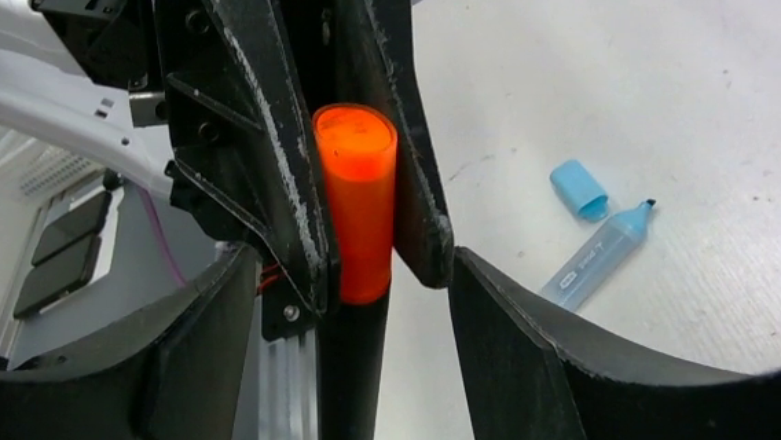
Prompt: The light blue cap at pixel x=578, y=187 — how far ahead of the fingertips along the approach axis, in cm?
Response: 14.4 centimeters

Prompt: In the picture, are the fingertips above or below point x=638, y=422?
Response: above

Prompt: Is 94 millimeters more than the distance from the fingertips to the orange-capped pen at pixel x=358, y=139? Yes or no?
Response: yes

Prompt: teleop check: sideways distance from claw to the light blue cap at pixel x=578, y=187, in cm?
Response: 15.4 centimeters to the right

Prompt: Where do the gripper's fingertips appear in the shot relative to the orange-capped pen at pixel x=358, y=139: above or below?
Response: below

